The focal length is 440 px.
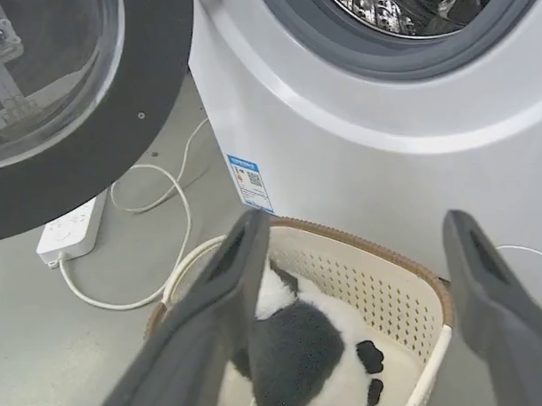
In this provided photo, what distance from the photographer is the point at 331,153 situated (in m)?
0.561

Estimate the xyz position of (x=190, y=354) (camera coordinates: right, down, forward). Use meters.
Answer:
(-0.014, 0.026, 0.078)

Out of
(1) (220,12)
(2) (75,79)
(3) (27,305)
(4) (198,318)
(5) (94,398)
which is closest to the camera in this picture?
(4) (198,318)

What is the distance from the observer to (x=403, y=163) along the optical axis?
1.601ft

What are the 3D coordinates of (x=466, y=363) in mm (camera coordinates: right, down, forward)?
(241, 201, 516)

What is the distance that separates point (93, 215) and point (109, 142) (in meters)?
0.437

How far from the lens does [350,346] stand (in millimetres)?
447

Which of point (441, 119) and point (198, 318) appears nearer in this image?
point (198, 318)

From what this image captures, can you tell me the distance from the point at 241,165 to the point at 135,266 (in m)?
0.267

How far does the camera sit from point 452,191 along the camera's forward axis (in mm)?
466

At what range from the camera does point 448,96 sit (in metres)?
0.416

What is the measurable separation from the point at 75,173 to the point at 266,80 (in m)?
0.250

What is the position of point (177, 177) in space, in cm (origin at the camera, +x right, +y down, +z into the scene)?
(-20.2, -5.9, 100.7)

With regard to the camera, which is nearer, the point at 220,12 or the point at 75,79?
the point at 75,79

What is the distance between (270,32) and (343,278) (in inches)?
12.51

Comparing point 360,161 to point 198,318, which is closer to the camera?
point 198,318

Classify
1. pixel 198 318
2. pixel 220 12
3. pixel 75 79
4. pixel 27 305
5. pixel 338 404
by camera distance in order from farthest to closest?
1. pixel 27 305
2. pixel 220 12
3. pixel 75 79
4. pixel 338 404
5. pixel 198 318

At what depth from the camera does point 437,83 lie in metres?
0.418

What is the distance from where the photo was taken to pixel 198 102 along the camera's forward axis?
4.179 feet

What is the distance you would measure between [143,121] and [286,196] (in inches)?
9.75

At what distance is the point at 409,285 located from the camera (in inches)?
18.62

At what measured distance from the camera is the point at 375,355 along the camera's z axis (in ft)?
1.484

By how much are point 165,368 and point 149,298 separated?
2.292 ft
